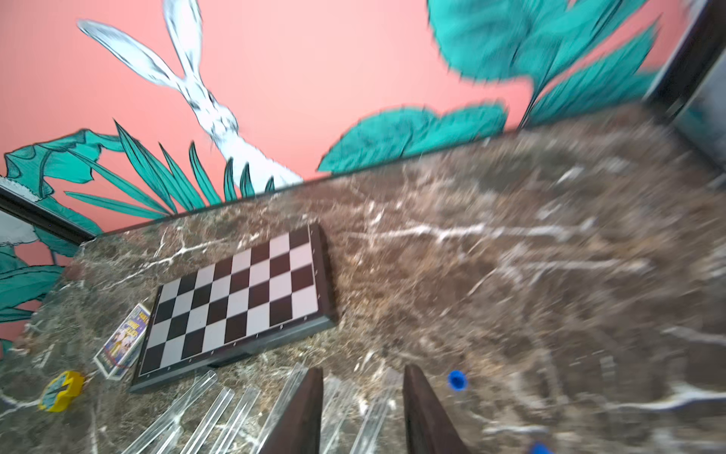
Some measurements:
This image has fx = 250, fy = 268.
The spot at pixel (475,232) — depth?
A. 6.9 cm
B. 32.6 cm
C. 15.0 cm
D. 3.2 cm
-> B
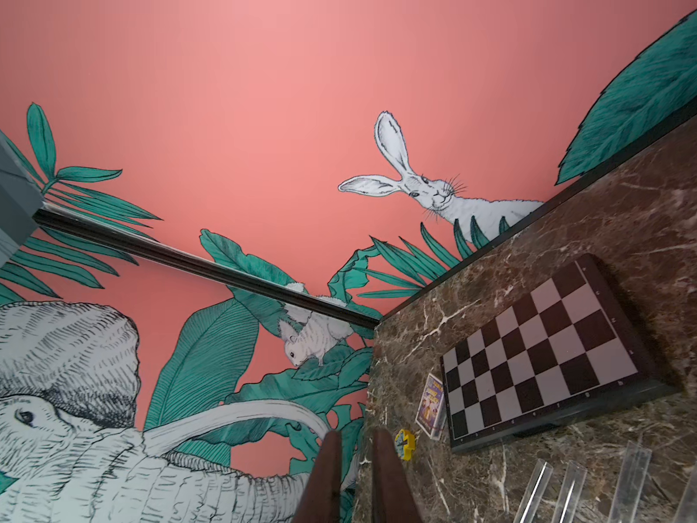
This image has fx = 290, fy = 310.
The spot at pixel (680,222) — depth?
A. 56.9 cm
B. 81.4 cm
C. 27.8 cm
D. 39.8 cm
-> C
